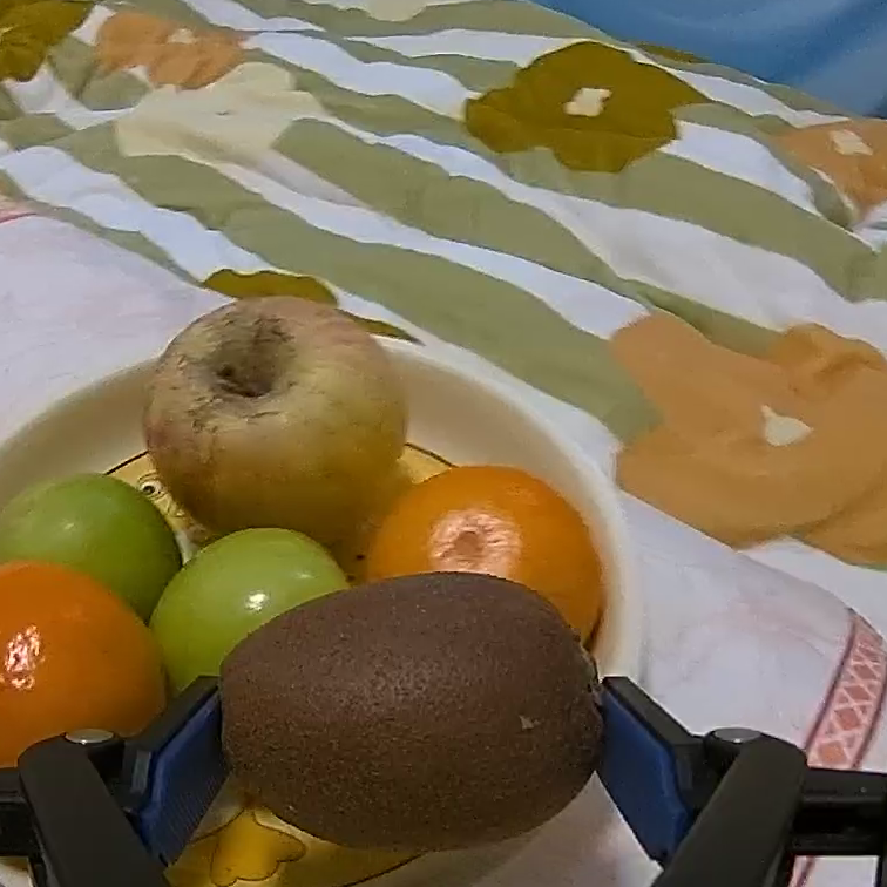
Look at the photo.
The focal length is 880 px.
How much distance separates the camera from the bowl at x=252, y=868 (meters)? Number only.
0.188
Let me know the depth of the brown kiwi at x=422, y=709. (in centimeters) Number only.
11.7
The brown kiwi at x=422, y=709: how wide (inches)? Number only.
2.2
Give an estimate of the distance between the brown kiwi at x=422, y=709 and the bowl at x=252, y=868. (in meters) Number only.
0.100
